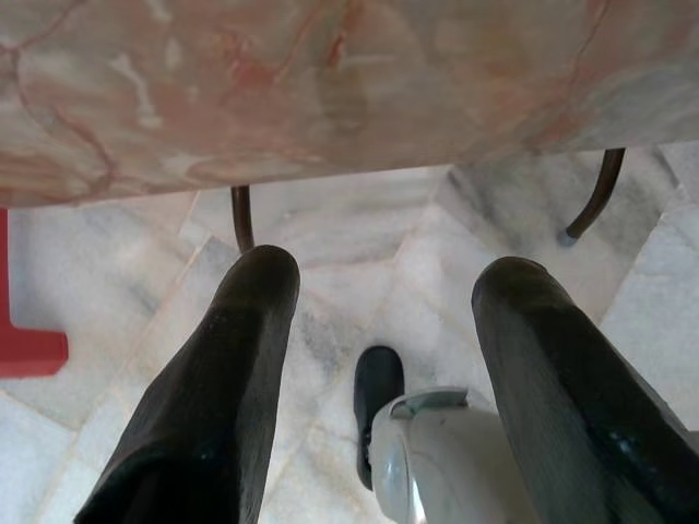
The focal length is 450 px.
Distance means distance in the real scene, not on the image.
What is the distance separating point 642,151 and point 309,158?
627 millimetres

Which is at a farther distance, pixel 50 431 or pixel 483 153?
pixel 50 431

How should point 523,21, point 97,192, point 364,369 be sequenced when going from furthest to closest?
point 364,369 → point 97,192 → point 523,21

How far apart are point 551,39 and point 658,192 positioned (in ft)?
2.022

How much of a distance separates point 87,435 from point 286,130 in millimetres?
586

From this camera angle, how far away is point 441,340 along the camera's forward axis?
65.7 centimetres

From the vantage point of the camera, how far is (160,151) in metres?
0.298

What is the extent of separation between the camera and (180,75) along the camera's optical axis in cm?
21.5

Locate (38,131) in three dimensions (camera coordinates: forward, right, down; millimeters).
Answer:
(253, -178, -73)

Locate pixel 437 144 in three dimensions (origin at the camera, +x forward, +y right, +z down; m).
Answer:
(0.349, 0.069, -0.090)

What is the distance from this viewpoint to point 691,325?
26.51 inches

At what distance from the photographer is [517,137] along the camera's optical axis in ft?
1.160

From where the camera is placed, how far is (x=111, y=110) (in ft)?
0.785

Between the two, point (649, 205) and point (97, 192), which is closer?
point (97, 192)

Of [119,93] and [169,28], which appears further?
[119,93]

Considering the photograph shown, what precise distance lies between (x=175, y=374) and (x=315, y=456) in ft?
2.079

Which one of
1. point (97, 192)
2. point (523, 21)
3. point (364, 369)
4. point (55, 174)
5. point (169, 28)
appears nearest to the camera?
point (169, 28)

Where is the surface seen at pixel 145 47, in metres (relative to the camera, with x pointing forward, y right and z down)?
(0.191, -0.088, -0.091)

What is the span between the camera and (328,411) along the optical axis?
641mm

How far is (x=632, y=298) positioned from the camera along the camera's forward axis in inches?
26.64

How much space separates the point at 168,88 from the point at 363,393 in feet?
1.590

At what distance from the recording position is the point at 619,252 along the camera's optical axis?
0.684 meters

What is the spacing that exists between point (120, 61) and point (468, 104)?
19.9 cm
